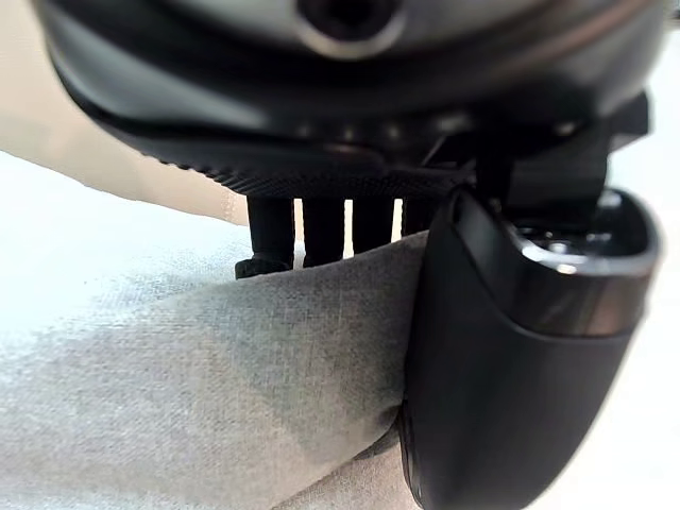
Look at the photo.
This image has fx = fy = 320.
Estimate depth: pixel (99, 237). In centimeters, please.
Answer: 10.4 centimeters
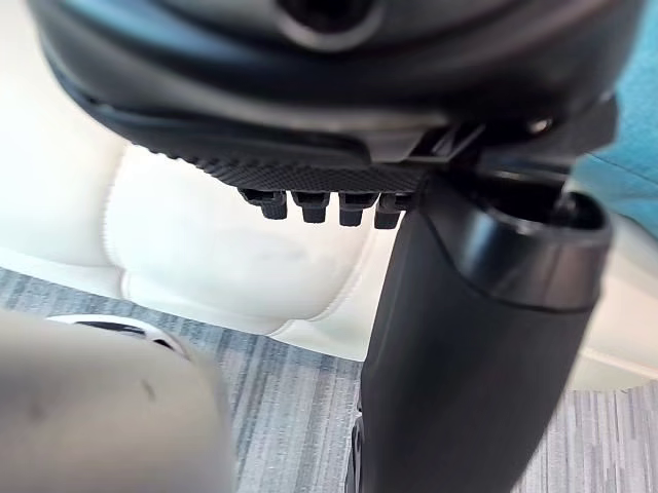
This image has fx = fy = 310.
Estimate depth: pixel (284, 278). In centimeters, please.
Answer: 25.6 centimeters
